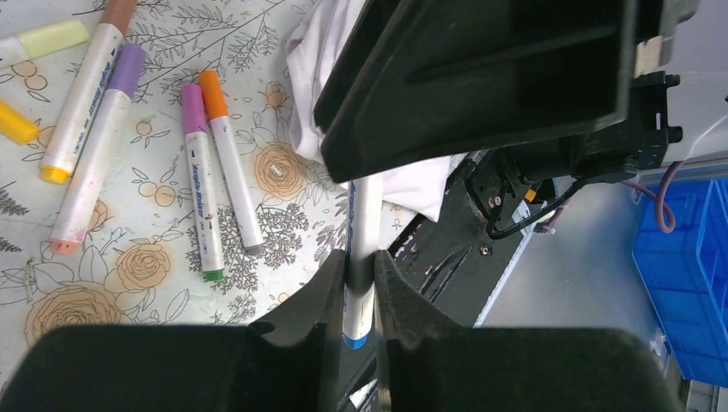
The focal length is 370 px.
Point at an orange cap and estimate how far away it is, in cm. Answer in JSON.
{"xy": [215, 107], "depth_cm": 23.6}
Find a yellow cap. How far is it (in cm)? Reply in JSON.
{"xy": [19, 128], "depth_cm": 18.1}
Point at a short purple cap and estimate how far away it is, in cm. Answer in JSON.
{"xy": [130, 64], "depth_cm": 21.0}
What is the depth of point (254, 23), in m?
0.267
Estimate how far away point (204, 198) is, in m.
0.226
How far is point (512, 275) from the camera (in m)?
0.416
